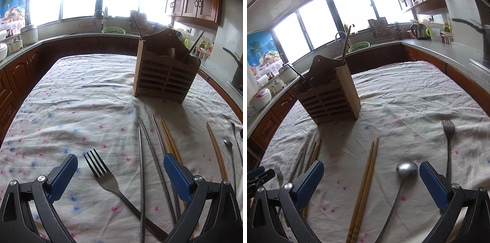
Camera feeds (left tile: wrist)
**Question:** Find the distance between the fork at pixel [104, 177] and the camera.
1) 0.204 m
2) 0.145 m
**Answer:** 2

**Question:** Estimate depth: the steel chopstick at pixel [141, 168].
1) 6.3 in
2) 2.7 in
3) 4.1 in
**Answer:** 1

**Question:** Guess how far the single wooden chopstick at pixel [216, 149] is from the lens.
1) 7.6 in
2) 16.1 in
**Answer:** 1

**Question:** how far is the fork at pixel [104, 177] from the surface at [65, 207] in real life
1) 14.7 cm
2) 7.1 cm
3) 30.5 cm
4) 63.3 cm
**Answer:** 2

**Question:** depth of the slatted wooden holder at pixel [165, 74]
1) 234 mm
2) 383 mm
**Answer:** 1

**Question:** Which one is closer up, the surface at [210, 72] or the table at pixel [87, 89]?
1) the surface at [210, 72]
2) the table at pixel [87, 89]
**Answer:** 2

